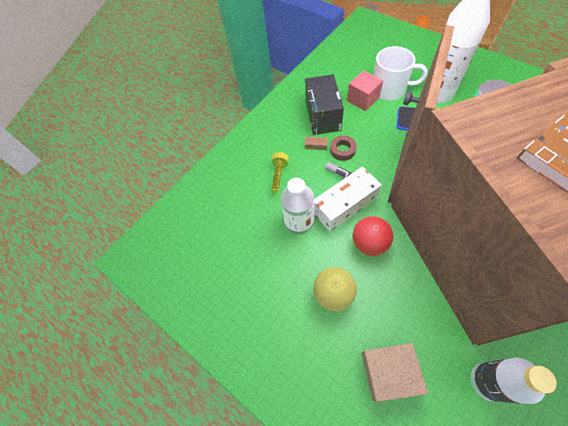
range the point at (441, 23) to the mug at (396, 79) (cm) = 147
direct distance the point at (459, 6)–the box at (393, 373) (cm) = 69
far object the bottle at (512, 381) vs the box at (393, 373) = box
camera depth of the point at (333, 98) (cm) = 75
the mug at (396, 79) range from camera (cm) = 77
the point at (490, 325) distance from viewpoint (cm) = 49
